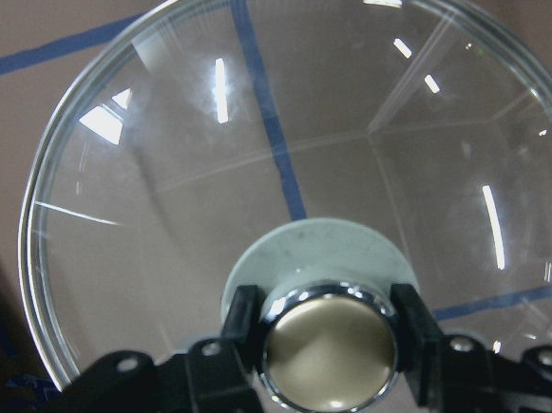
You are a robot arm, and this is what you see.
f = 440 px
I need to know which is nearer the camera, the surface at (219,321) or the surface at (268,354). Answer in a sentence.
In this photo, of the surface at (219,321) and the surface at (268,354), the one closer to the camera is the surface at (268,354).
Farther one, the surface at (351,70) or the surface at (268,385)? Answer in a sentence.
Comparing the surface at (351,70) with the surface at (268,385), the object at greater depth is the surface at (351,70).
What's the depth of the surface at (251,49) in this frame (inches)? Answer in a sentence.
The scene depth at the surface at (251,49) is 9.9 in.
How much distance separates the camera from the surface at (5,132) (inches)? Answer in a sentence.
In camera coordinates, the surface at (5,132) has a depth of 11.9 in.
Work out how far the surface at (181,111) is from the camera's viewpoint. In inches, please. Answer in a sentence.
From the lens, the surface at (181,111) is about 10.4 in away.
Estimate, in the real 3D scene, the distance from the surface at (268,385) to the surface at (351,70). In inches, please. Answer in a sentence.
The segment joining the surface at (268,385) and the surface at (351,70) has a length of 7.3 in.
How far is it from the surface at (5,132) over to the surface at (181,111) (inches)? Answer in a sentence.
Measured point to point, the surface at (5,132) and the surface at (181,111) are 5.1 in apart.
